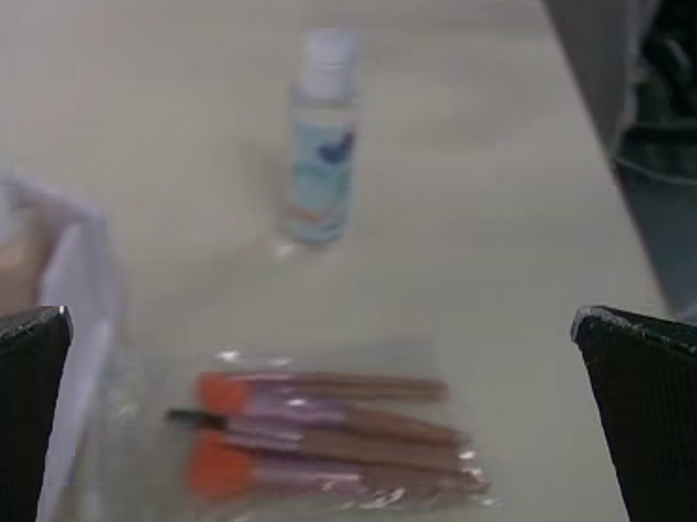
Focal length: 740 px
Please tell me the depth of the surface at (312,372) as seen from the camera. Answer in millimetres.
311 mm
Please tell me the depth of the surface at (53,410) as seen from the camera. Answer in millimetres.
90 mm
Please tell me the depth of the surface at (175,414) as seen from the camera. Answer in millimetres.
288 mm
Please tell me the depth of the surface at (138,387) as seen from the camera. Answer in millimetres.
299 mm
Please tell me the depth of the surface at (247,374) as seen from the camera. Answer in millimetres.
307 mm
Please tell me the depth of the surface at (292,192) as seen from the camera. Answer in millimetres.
355 mm
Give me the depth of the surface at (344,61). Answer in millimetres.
313 mm
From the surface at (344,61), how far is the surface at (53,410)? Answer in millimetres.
248 mm
